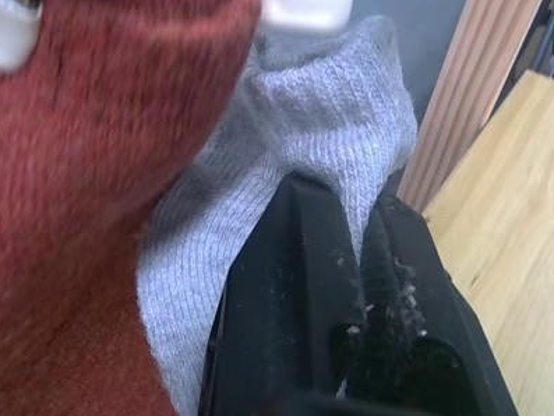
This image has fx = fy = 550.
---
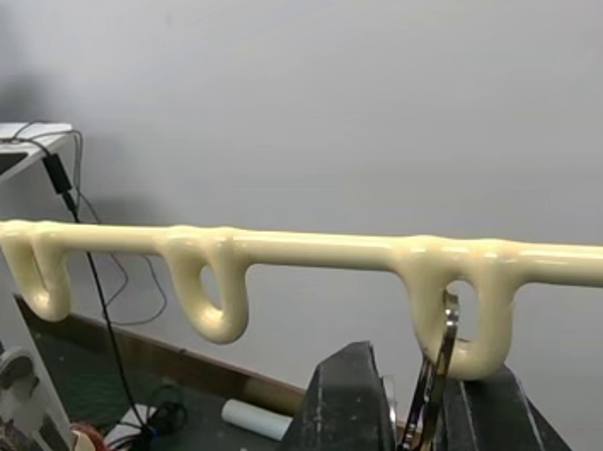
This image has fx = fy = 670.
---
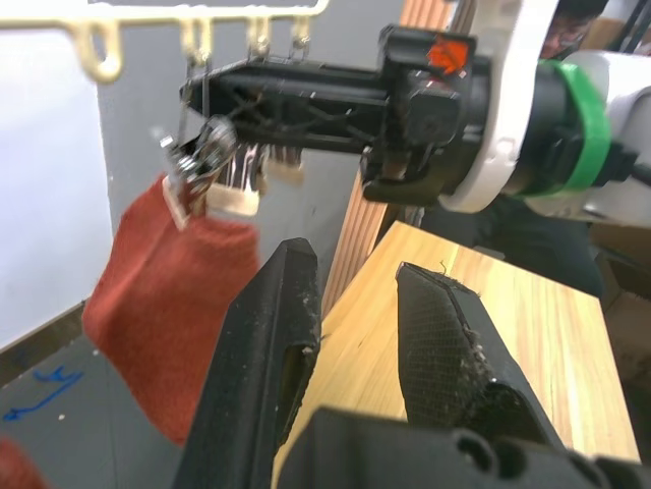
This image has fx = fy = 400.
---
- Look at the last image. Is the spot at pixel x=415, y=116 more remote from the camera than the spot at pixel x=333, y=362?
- no
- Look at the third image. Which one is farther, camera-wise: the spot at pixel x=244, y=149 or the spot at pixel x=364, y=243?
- Of the pair the spot at pixel x=244, y=149 and the spot at pixel x=364, y=243, the one farther out is the spot at pixel x=364, y=243.
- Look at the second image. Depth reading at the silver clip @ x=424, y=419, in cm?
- Measured from the camera, the silver clip @ x=424, y=419 is 7.8 cm away.
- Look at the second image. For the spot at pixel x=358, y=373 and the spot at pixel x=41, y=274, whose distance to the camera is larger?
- Comparing the spot at pixel x=358, y=373 with the spot at pixel x=41, y=274, the object at greater depth is the spot at pixel x=41, y=274.
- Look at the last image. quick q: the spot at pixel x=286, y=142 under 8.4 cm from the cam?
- no
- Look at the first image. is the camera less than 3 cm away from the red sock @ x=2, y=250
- no
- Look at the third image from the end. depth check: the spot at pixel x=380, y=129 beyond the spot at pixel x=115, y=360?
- no
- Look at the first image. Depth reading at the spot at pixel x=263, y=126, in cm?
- From where the picture was taken, the spot at pixel x=263, y=126 is about 8.3 cm away.
